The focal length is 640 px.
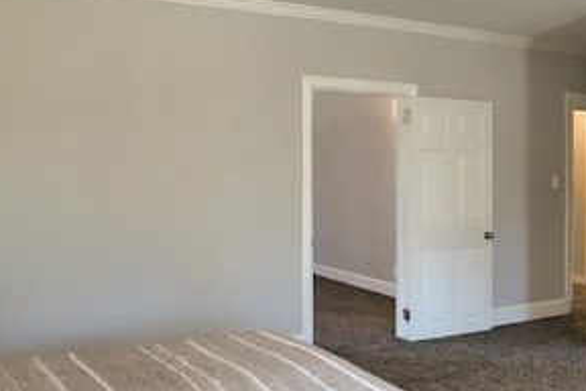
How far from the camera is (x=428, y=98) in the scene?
4.93 meters

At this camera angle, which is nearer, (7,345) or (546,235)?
(7,345)

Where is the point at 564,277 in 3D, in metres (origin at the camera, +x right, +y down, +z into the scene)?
(2.48, 0.75, 5.69)

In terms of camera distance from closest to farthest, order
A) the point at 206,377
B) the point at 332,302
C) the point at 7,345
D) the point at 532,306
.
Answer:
the point at 206,377, the point at 7,345, the point at 532,306, the point at 332,302

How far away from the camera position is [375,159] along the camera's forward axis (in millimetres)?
7356

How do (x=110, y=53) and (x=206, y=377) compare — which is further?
(x=110, y=53)

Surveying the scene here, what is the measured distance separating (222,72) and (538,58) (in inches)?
113

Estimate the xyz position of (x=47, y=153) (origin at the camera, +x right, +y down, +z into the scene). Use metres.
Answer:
(-1.41, -0.24, 3.85)

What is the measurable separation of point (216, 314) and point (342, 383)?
219cm

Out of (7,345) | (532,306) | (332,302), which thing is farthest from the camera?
(332,302)

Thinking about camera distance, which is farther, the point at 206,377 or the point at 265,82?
the point at 265,82

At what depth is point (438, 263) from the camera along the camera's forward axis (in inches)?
197

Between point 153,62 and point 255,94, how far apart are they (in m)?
0.69

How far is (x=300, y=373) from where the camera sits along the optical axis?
2285 mm

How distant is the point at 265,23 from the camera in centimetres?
441

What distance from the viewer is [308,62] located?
455cm

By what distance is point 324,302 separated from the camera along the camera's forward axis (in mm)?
6641

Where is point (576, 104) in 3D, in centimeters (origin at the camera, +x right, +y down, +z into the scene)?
(258, -82, 567)

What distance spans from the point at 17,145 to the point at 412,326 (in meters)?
3.04

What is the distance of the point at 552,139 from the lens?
5542mm

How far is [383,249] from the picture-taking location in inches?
280

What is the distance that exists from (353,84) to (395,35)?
1.81 ft

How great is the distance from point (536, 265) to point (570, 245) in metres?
0.47
